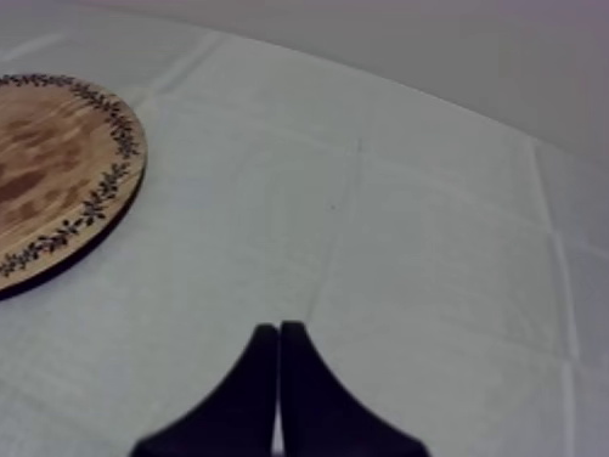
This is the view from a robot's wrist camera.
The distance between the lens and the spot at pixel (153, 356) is 10.6 inches.
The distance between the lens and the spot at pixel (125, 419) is 9.3 inches.
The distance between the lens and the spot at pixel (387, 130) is 20.2 inches.
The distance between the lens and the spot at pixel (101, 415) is 9.2 inches.
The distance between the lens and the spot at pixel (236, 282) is 12.8 inches.
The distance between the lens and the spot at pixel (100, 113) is 16.0 inches.
